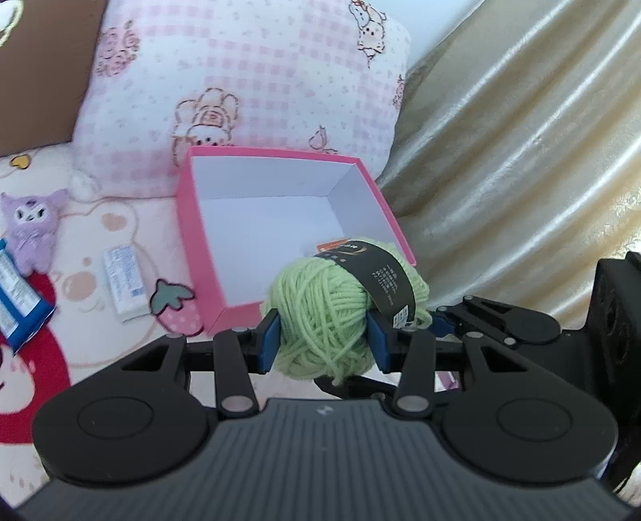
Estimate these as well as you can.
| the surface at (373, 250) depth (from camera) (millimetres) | 178 |
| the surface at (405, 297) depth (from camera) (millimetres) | 167 |
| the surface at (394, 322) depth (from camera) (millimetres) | 157 |
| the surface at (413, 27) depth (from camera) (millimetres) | 616 |
